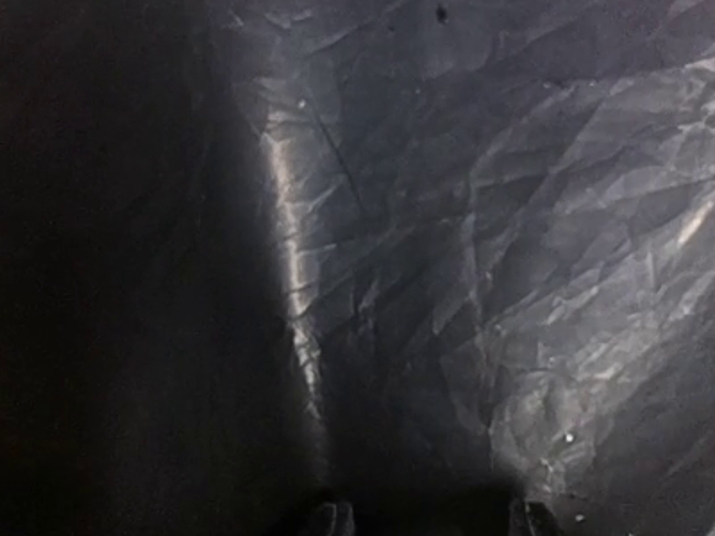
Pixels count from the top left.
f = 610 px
Prompt: Camera distance of point [313, 124]?
Options: 4.8 cm | 2.4 cm | 9.9 cm
Response: 9.9 cm

Prompt: how far point [342, 397] from point [336, 63]
Options: 9.7 cm | 17.1 cm | 5.5 cm | 3.1 cm
Response: 5.5 cm

Prompt: How far back from the lens is point [681, 268]?
Options: 35.1 cm | 4.9 cm | 9.4 cm | 18.1 cm
Response: 9.4 cm

Prompt: Estimate the camera's range to point [336, 63].
Options: 21.6 cm | 6.6 cm | 14.6 cm | 9.8 cm
Response: 9.8 cm

Prompt: What distance is there between point [681, 268] and point [54, 159]?
Options: 11.0 cm | 15.8 cm
Response: 11.0 cm

